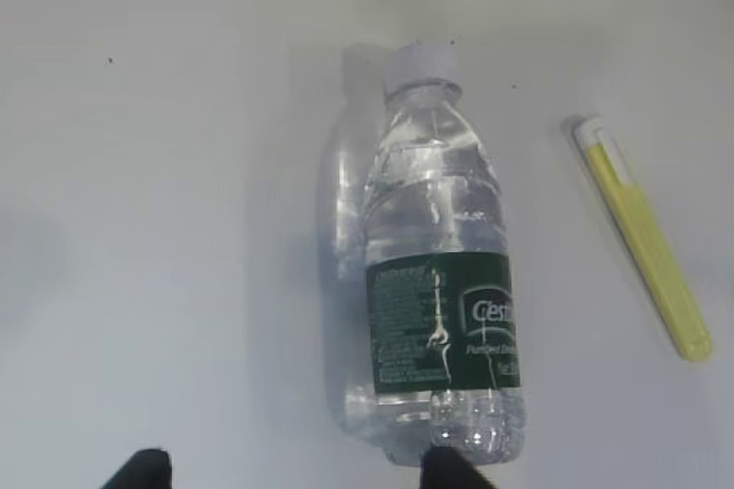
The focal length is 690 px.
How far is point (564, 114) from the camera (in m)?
0.343
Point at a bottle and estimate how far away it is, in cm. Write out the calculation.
Pixel: (441, 313)
Opposite edges: (365, 260), (505, 249)
Size in the image = sqrt((505 - 365)**2 + (260 - 249)**2) = 140 px
True size ~ 5.6 cm
Distance = focal length * true size / size in the image = 690 * 5.6 / 140 = 27.6 cm
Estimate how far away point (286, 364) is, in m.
0.312
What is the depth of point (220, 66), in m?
0.324
